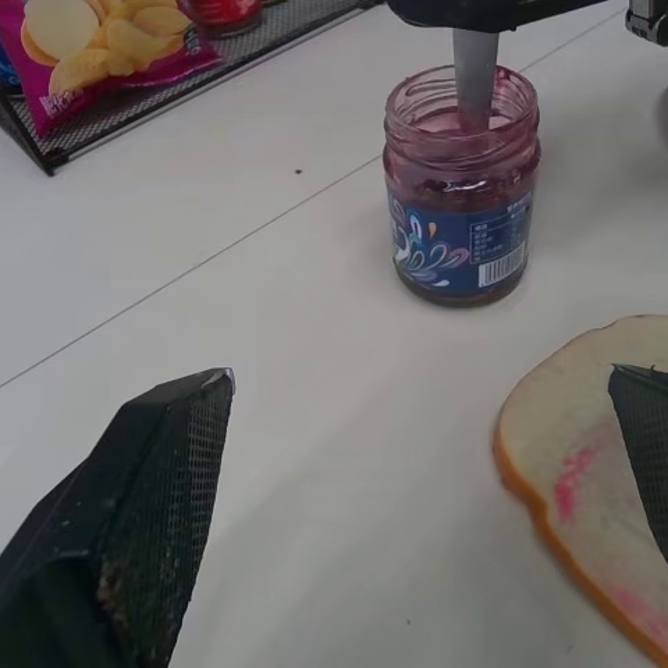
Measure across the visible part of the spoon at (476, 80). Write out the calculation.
Actual size: about 1.3 cm
Edge pixels: (455, 78), (494, 82)
Size in pixels = sqrt((494 - 455)^2 + (82 - 78)^2) = 39 px
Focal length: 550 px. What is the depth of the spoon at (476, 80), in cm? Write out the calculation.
Distance from the camera = focal length * actual size / size in pixels = 550 * 1.3 / 39 = 18.3 cm
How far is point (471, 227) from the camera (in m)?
0.192
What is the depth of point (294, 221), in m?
0.279
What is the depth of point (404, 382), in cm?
20.8
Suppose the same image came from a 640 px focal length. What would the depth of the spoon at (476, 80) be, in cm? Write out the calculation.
Distance from the camera = focal length * actual size / size in pixels = 640 * 1.3 / 39 = 21.3 cm
